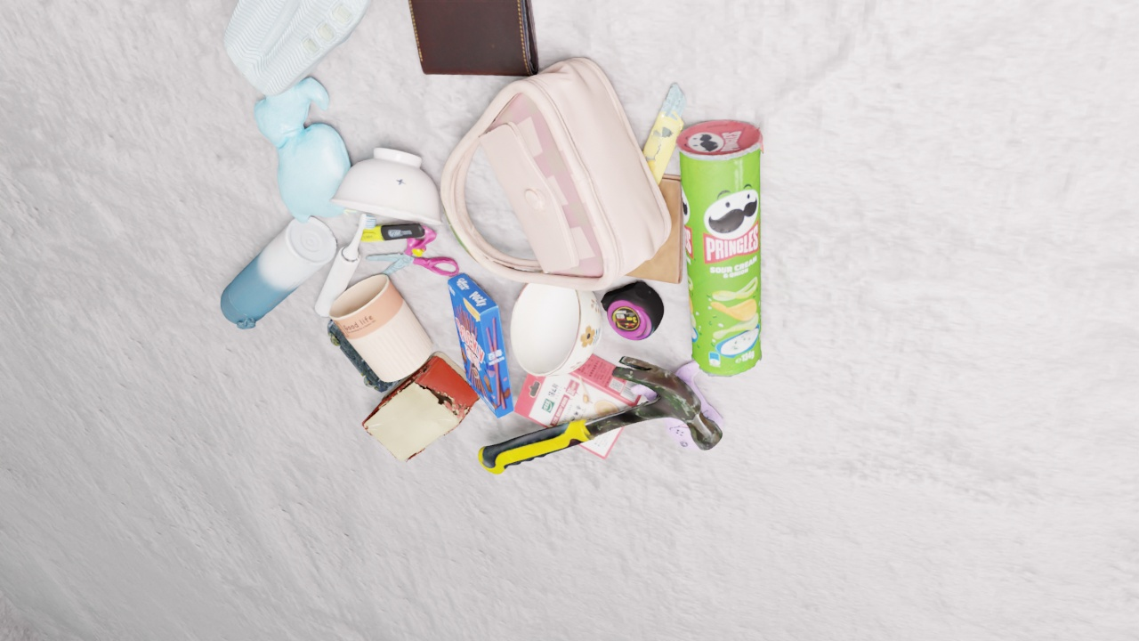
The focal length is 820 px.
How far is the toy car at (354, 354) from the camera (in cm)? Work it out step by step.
Opposite edges: (327, 325), (393, 387)
Real size parallel to the image plane ~ 11.9 cm
Size in the image = sqrt((393 - 327)**2 + (387 - 325)**2) = 91 px
Distance = focal length * real size / size in the image = 820 * 11.9 / 91 = 107.2 cm
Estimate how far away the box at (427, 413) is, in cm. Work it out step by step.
Opposite edges: (378, 441), (460, 368)
Real size parallel to the image plane ~ 14.4 cm
Size in the image = sqrt((460 - 378)**2 + (441 - 368)**2) = 110 px
Distance = focal length * real size / size in the image = 820 * 14.4 / 110 = 107.3 cm
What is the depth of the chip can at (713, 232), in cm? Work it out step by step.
Opposite edges: (719, 120), (718, 376)
Real size parallel to the image plane ~ 23.3 cm
Size in the image = sqrt((719 - 718)**2 + (376 - 120)**2) = 256 px
Distance = focal length * real size / size in the image = 820 * 23.3 / 256 = 74.6 cm
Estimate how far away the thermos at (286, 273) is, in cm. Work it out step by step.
Opposite edges: (325, 224), (229, 321)
Real size parallel to the image plane ~ 17.3 cm
Size in the image = sqrt((325 - 229)**2 + (321 - 224)**2) = 136 px
Distance = focal length * real size / size in the image = 820 * 17.3 / 136 = 104.3 cm
